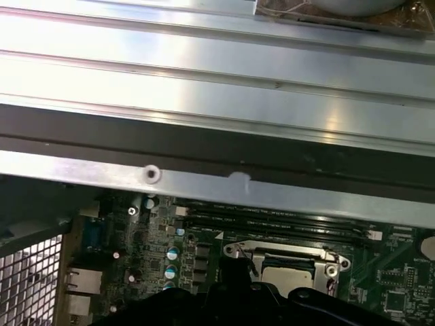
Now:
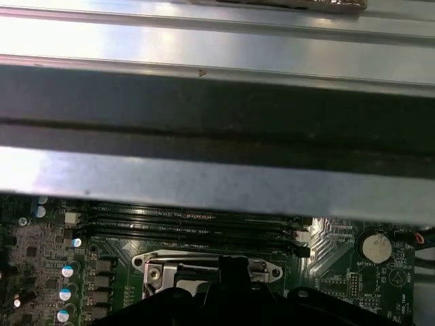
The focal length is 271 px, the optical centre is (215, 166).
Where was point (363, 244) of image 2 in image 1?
[421, 243]
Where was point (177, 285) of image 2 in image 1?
[263, 272]
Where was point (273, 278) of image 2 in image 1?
[342, 268]
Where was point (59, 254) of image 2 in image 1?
[161, 240]
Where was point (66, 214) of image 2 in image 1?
[177, 207]
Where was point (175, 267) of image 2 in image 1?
[262, 256]
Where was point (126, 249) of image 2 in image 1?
[218, 238]
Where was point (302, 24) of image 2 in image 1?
[373, 46]
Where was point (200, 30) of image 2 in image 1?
[281, 47]
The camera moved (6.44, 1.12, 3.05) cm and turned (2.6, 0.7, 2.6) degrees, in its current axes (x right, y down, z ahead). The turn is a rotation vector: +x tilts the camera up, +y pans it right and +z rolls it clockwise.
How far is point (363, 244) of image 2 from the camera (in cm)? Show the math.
In image 1: (421, 243)
Lens distortion: small
Without the rotation = (421, 243) rotated by (-2.6, -0.7, -2.6) degrees = (422, 246)
Shift in x = 422 - 363 = 59 px
Pixels from centre = 422 - 215 = 207 px
Depth = (focal length * move right - pixels from centre * move ahead) / shift = (271 * 6.44 - 207 * 3.05) / 59 = (1745.24 - 631.35) / 59 = 1113.89 / 59 = 18.9 cm
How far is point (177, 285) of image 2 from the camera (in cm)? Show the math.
In image 1: (263, 272)
Lens distortion: small
Without the rotation = (263, 272) rotated by (-2.6, -0.7, -2.6) degrees = (266, 284)
Shift in x = 266 - 177 = 89 px
Pixels from centre = 266 - 215 = 51 px
Depth = (focal length * move right - pixels from centre * move ahead) / shift = (271 * 6.44 - 51 * 3.05) / 89 = (1745.24 - 155.55) / 89 = 1589.69 / 89 = 17.9 cm
